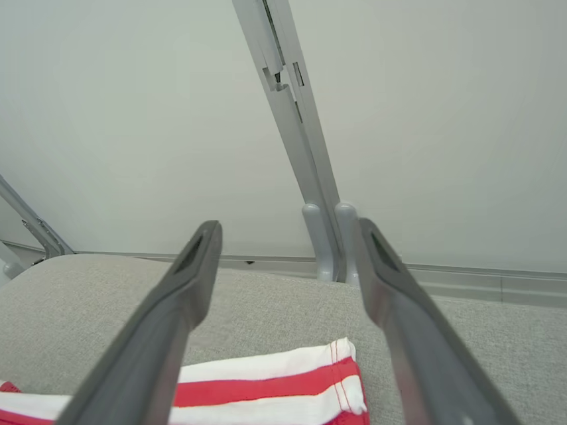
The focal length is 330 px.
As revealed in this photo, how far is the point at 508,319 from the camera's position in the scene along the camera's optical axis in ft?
0.876

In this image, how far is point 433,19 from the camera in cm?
37.9

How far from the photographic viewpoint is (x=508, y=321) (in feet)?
0.869

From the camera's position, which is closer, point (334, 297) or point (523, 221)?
point (334, 297)

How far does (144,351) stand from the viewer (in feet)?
0.219

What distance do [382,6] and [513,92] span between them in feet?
0.627

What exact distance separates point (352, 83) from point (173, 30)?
291mm

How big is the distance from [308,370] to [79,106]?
0.698 metres

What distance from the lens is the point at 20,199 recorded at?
1008 millimetres

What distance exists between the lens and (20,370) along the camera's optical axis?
35.4 centimetres

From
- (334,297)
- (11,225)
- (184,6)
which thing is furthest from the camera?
(11,225)

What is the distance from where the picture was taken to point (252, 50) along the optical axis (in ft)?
1.566

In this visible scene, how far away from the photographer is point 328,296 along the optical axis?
33.8 centimetres

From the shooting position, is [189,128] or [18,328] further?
[189,128]

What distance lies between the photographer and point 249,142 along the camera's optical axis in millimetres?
585

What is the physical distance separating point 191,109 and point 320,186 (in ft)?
0.887

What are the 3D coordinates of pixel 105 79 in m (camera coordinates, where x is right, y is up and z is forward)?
(-0.337, 0.252, 0.599)

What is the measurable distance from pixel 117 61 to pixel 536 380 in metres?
0.696

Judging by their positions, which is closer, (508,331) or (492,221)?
(508,331)

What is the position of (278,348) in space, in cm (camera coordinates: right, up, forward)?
(-0.4, -12.1, 29.3)

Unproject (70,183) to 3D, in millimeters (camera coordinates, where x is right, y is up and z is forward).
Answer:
(-574, 76, 858)

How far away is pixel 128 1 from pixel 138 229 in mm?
568

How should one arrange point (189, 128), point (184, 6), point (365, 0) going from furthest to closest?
point (189, 128) > point (184, 6) > point (365, 0)
